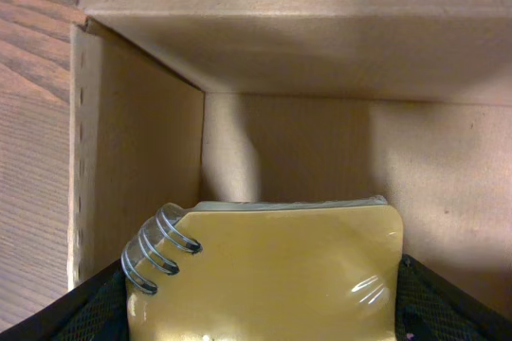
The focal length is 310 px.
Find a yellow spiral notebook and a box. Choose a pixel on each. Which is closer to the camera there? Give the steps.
Yellow spiral notebook: pixel (268, 274), depth ~ 8.3 cm
Box: pixel (301, 99), depth ~ 17.3 cm
Comparison: 8.3 < 17.3
Closer: yellow spiral notebook
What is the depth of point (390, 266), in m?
0.084
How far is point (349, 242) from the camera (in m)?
0.085
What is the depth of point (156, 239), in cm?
8.4
